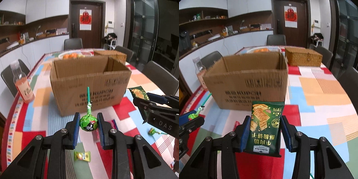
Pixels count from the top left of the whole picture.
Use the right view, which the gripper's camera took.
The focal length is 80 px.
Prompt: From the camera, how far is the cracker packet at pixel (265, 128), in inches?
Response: 4.0

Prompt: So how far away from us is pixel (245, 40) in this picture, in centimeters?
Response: 173.3

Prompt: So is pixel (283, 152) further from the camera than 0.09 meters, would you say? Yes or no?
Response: yes

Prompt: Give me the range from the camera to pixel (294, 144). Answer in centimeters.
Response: 6.3

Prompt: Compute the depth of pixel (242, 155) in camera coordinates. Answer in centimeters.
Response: 16.2

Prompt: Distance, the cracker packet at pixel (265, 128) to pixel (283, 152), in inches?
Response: 5.2

